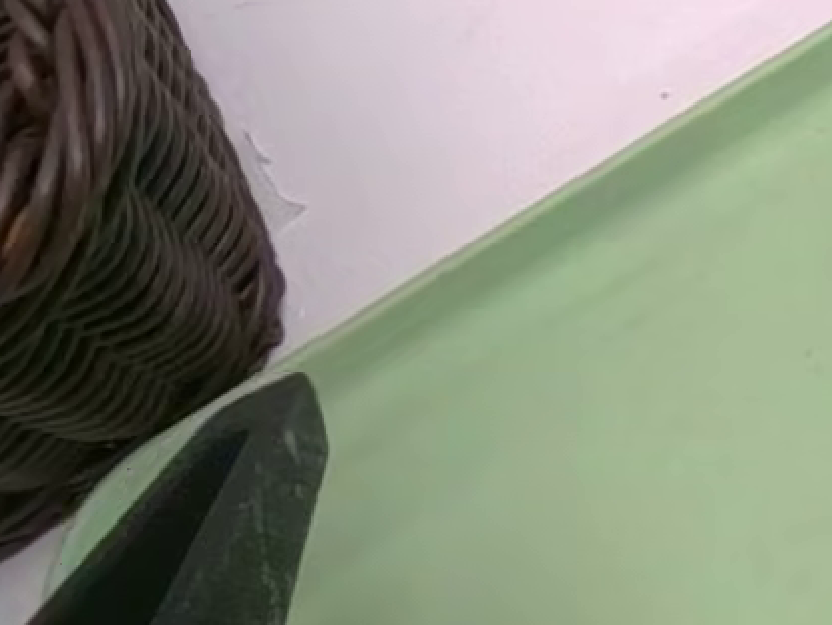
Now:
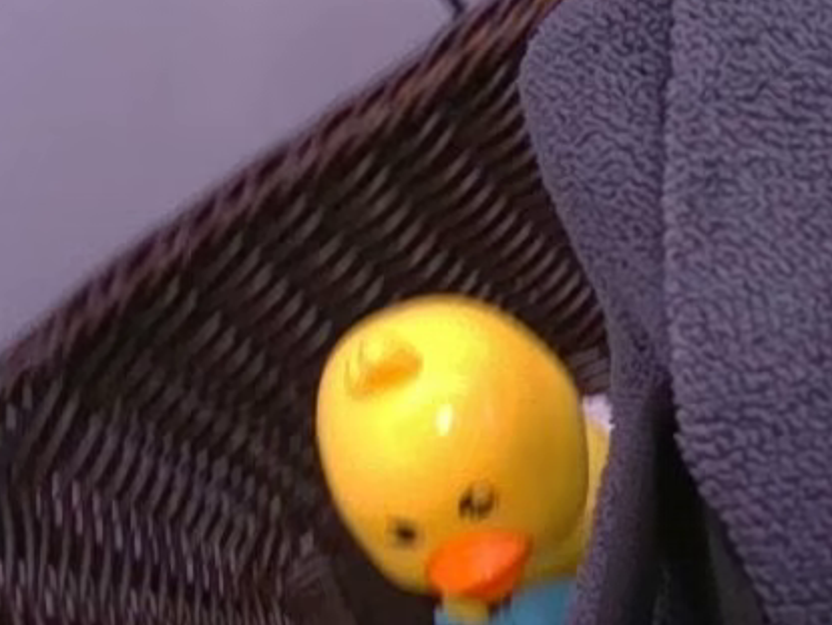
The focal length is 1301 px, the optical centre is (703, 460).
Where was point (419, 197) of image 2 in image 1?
out of view
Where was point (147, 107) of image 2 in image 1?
out of view
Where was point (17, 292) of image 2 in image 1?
out of view
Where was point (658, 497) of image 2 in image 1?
on the gripper
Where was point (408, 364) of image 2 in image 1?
out of view
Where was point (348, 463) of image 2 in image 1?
out of view
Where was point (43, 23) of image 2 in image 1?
out of view
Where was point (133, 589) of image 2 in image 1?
out of view
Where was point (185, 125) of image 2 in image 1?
out of view
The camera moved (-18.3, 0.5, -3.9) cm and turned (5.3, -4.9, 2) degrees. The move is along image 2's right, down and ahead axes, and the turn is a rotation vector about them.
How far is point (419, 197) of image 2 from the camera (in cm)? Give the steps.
Same point in image 1: out of view, so can't triangulate
Depth by eye ≈ 33.2 cm
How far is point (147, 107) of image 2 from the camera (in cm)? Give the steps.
Same point in image 1: out of view, so can't triangulate
Depth by eye ≈ 30.3 cm
